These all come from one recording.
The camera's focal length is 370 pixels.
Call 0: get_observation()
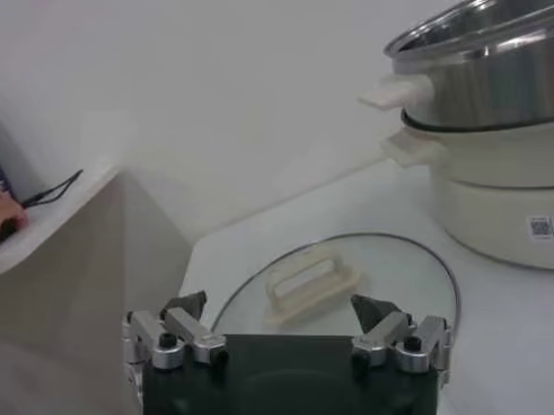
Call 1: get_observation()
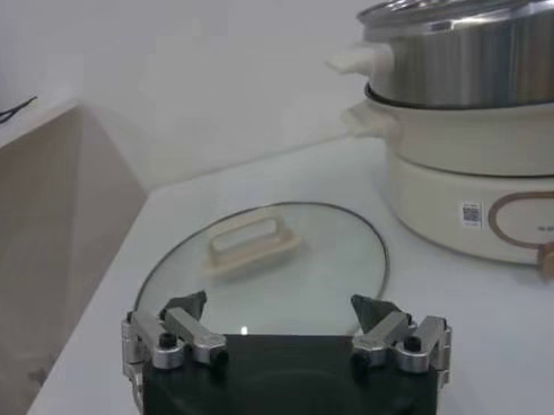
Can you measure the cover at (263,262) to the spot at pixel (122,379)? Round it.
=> Approximately 18cm
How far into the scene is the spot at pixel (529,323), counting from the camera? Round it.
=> Approximately 28cm
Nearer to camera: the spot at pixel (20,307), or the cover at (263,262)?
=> The cover at (263,262)
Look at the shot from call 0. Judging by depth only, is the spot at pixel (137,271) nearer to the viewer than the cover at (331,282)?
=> Nope
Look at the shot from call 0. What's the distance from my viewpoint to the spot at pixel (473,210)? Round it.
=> Approximately 36cm
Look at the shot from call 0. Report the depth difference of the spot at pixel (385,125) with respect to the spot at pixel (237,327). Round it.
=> Approximately 23cm
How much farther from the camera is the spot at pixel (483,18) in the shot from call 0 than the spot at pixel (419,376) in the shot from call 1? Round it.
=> 29cm
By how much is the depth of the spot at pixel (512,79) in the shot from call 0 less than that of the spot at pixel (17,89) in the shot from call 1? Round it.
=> 38cm
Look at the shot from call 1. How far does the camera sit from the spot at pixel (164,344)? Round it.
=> Approximately 14cm
